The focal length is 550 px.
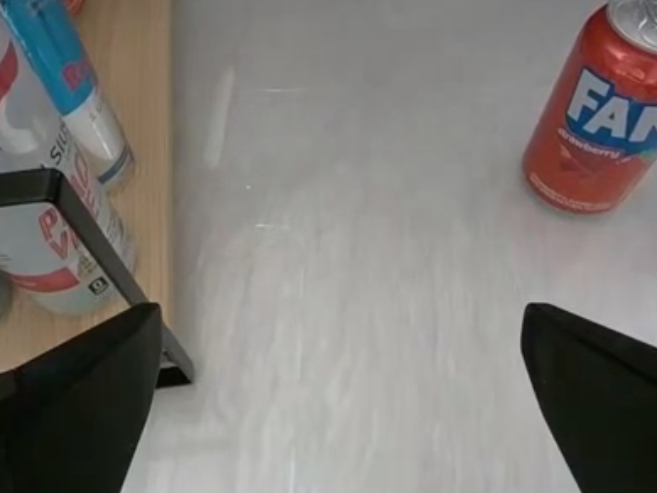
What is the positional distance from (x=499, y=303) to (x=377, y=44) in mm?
227

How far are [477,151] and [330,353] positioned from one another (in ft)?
0.57

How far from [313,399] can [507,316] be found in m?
0.12

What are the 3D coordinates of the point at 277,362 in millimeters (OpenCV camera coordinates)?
(-28, 63, 302)

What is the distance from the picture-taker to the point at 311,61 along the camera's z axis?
0.42 metres

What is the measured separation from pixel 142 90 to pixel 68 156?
0.527 feet

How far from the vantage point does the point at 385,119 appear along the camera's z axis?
38.9 cm

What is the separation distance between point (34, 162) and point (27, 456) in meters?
0.15

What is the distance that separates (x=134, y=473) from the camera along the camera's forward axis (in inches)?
10.69

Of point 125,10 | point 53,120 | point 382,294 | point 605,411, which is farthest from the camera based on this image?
point 125,10

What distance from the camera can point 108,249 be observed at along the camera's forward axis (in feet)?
0.58

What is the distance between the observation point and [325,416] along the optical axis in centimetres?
28.8

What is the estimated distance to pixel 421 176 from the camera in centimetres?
36.4

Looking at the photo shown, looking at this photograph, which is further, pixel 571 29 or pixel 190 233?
pixel 571 29

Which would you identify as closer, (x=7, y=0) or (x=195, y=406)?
(x=7, y=0)

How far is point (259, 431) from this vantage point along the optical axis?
28.3 centimetres

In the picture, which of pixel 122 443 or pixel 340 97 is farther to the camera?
pixel 340 97

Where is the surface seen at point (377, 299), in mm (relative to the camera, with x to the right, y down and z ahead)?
(28, 31, 320)

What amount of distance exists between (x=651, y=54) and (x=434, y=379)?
185mm

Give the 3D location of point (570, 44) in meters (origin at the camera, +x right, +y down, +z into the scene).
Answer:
(0.184, -0.155, 0.427)

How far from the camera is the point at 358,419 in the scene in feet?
0.94

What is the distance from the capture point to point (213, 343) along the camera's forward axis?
30.6cm

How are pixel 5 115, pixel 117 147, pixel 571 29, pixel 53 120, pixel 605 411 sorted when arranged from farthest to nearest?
pixel 571 29 → pixel 117 147 → pixel 53 120 → pixel 5 115 → pixel 605 411
